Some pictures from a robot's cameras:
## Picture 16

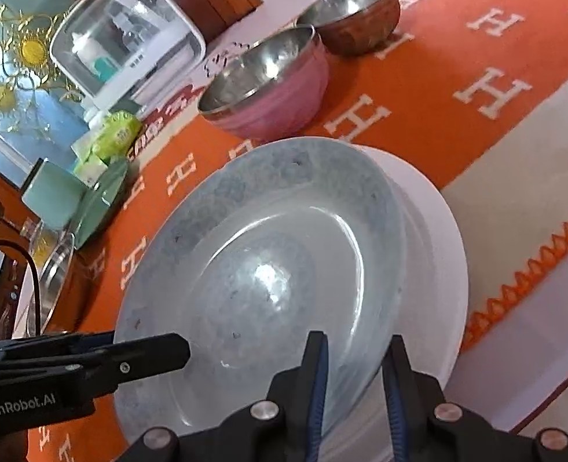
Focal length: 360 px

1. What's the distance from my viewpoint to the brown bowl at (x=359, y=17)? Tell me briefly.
About 27.0 centimeters.
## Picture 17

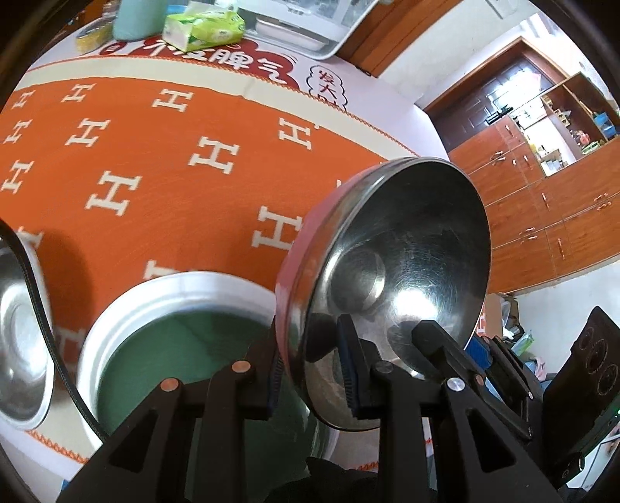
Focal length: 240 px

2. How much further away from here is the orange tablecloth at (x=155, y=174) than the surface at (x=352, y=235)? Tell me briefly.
5.9 centimeters.
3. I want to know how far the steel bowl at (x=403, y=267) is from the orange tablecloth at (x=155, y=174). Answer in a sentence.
The distance is about 22.8 centimeters.
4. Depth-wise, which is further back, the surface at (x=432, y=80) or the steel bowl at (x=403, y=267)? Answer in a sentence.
The surface at (x=432, y=80) is further.
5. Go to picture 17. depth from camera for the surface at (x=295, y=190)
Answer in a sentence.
Its depth is about 25.5 centimeters.
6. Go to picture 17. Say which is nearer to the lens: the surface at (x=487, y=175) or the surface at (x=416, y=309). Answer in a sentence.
The closer one is the surface at (x=416, y=309).
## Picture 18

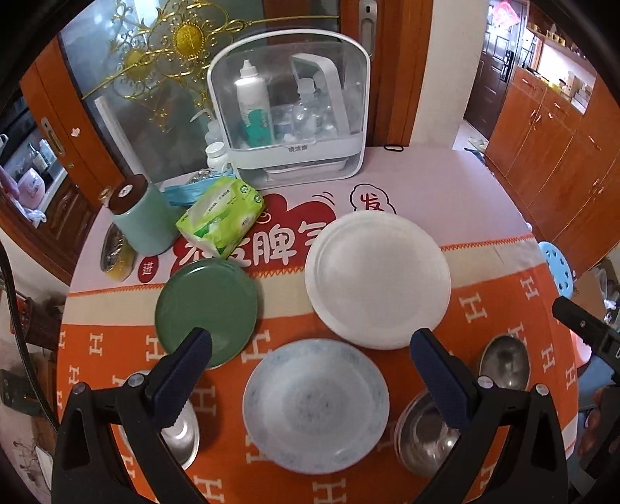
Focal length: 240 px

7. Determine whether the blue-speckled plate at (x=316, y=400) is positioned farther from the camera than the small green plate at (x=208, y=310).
nope
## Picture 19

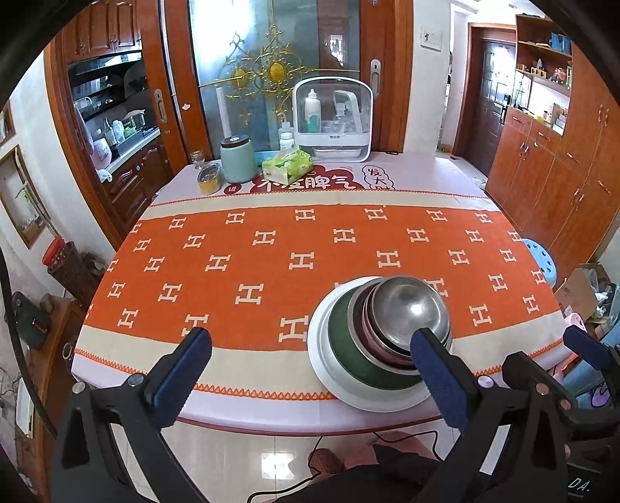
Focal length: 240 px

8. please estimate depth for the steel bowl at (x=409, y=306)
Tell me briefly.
28.0 centimeters, roughly.
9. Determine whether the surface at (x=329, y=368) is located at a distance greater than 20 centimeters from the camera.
yep
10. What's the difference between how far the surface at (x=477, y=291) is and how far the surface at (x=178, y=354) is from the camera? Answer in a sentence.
The gap is 31.1 centimeters.
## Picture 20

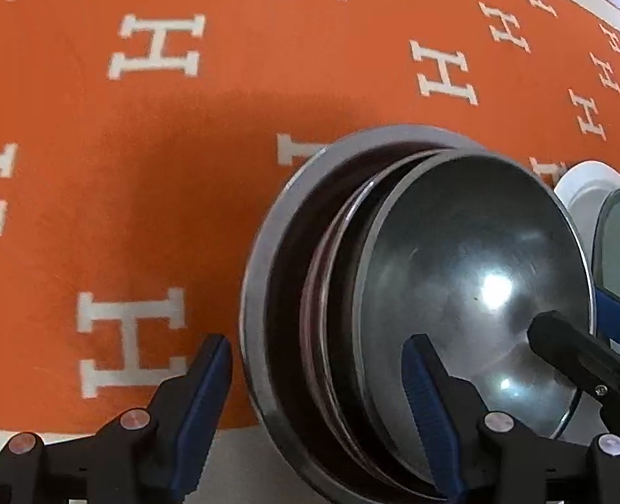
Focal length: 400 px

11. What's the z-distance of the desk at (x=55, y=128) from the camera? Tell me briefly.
Roughly 15.3 centimeters from the viewpoint.
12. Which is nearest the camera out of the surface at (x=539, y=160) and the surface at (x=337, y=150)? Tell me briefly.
The surface at (x=337, y=150), it seems.
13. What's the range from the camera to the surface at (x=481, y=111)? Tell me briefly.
Roughly 23.2 centimeters from the viewpoint.
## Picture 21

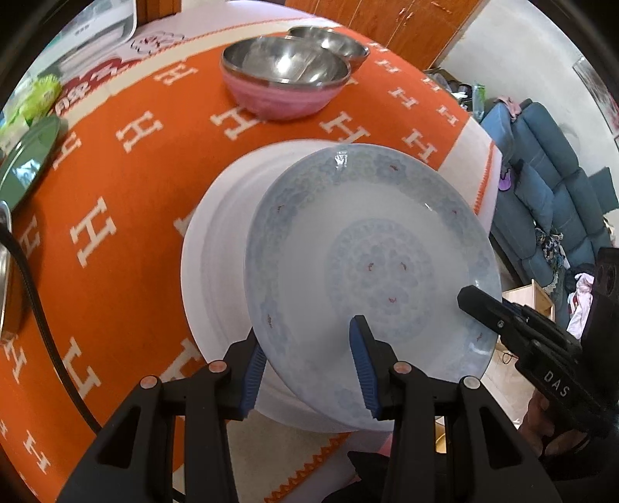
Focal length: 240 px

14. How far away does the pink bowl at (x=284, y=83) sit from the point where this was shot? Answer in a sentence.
It's about 14.0 centimeters away.
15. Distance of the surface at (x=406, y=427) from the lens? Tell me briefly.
Looks like 5.0 centimeters.
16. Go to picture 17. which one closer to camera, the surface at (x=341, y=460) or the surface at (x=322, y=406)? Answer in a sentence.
Pretty sure it's the surface at (x=322, y=406).
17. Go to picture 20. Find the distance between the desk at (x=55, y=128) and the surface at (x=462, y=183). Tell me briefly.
Looks like 17.6 centimeters.
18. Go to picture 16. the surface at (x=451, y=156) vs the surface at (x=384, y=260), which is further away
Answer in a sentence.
The surface at (x=451, y=156) is farther.
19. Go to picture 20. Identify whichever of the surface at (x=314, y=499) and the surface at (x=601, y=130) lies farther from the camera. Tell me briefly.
Farther: the surface at (x=601, y=130)
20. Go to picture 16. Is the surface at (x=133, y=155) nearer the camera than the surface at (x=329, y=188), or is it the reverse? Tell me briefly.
The surface at (x=329, y=188), by the look of it.
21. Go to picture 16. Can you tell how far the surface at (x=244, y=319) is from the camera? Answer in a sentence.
The camera is 16.6 centimeters from the surface at (x=244, y=319).
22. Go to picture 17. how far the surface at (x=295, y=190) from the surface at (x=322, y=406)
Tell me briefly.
Around 21.8 centimeters.
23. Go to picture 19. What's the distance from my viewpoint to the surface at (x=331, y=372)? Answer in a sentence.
The surface at (x=331, y=372) sits about 29.9 centimeters away.
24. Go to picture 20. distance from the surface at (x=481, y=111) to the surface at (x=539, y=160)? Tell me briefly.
Roughly 5.6 centimeters in a straight line.
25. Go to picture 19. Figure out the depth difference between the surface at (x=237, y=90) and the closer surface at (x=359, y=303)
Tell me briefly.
39.1 centimeters behind.
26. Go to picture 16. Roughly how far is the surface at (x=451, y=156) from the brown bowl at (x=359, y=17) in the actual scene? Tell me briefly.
Looks like 16.8 centimeters.
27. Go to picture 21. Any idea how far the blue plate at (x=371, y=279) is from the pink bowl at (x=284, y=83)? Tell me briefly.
approx 15.4 centimeters
